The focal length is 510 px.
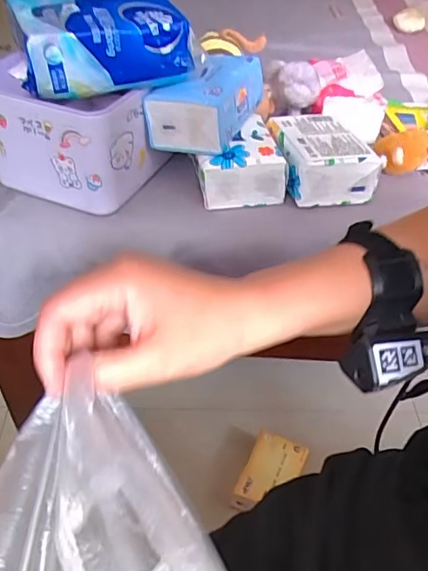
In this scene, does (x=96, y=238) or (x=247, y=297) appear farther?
(x=96, y=238)

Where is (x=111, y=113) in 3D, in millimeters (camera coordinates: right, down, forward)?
(-99, -164, 498)

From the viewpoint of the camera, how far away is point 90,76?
49.1 centimetres

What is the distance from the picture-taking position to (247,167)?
552 millimetres

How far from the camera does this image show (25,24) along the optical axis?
0.482m

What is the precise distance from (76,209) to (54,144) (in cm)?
7.5

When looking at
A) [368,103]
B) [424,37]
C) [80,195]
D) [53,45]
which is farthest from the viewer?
[424,37]

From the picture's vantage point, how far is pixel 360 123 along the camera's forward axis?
0.714 metres

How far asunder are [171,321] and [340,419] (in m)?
0.807

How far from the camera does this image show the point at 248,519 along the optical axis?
1.237 ft

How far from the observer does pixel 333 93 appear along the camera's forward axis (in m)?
0.699

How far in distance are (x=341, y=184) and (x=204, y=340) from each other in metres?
0.355

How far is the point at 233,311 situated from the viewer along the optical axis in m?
0.299

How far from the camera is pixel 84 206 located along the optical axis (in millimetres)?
561

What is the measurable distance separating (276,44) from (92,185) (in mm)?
585

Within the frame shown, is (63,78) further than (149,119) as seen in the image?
No

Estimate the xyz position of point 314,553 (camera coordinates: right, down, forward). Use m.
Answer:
(0.063, 0.168, 0.308)

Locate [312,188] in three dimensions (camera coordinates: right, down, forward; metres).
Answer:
(0.109, -0.107, 0.567)

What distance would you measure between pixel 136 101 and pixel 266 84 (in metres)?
0.271

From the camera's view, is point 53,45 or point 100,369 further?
point 53,45

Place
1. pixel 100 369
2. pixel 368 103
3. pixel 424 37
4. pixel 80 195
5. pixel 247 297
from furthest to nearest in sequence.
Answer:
1. pixel 424 37
2. pixel 368 103
3. pixel 80 195
4. pixel 247 297
5. pixel 100 369

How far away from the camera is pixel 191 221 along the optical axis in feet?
1.899

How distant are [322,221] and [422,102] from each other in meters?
0.385
